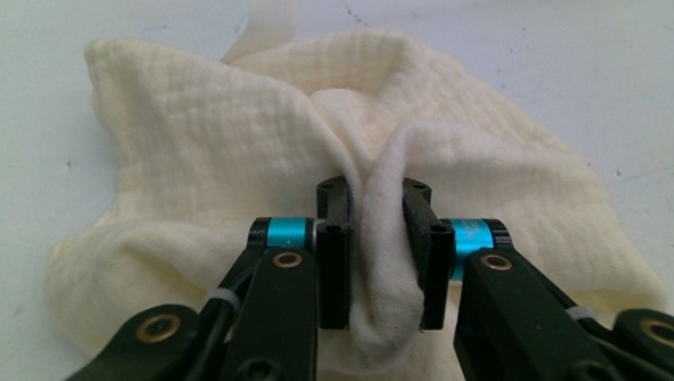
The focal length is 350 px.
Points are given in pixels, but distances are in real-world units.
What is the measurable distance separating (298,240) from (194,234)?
1.34 inches

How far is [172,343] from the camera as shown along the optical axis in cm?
5.2

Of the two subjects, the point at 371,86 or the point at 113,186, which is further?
the point at 371,86

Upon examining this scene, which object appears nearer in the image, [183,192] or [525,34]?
[183,192]

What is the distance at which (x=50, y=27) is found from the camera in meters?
0.190

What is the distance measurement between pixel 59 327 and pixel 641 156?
253 millimetres

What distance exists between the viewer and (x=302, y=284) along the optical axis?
0.063 meters

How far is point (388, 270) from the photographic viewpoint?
84mm

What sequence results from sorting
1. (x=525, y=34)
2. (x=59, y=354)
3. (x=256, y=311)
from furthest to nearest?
1. (x=525, y=34)
2. (x=59, y=354)
3. (x=256, y=311)

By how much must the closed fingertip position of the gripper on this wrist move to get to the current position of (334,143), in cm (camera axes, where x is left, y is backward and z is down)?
(1.0, -0.2, -2.3)

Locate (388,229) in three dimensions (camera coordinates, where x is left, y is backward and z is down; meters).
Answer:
(-0.013, -0.090, 0.010)

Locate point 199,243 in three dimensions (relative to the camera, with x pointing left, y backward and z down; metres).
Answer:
(0.037, -0.094, 0.014)

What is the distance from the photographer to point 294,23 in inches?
8.13

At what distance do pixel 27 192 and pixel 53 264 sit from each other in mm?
41

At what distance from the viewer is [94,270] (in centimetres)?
9.2

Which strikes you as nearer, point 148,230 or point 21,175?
point 148,230

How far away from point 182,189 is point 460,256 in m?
0.096

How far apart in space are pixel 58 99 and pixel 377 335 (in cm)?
18.3

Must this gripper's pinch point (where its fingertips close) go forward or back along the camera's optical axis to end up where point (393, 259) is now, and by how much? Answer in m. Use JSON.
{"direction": "back", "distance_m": 0.028}

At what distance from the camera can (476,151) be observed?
0.117 metres

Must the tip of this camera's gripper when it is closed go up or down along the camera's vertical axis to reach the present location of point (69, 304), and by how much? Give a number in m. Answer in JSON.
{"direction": "down", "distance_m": 0.024}

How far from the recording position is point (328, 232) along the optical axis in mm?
77

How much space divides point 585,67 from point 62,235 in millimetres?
281

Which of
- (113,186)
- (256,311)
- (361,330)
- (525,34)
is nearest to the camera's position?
(256,311)

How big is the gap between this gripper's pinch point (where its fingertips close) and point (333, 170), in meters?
0.018

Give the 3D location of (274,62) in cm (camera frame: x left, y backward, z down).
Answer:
(3.1, -16.7, -6.2)

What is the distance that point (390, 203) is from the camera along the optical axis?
0.310 feet
